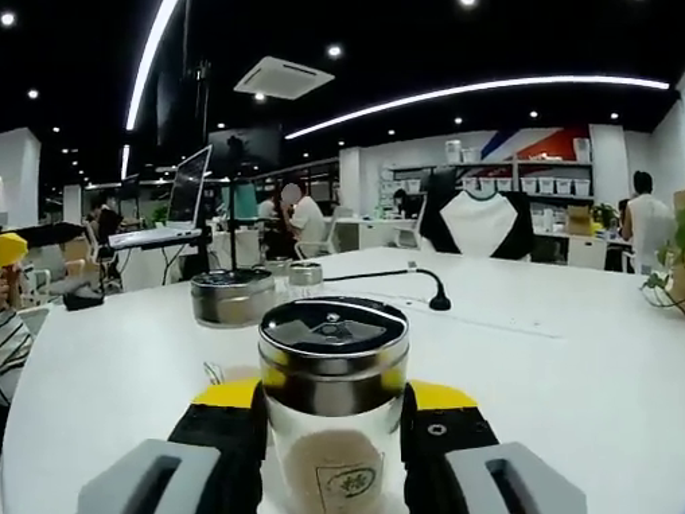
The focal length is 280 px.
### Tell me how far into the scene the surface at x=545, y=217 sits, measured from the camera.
2.32 m

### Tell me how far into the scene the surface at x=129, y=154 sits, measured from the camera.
4.16 m

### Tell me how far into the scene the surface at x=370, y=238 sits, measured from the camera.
3.59 m

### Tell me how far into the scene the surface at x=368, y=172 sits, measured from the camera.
5.83 m

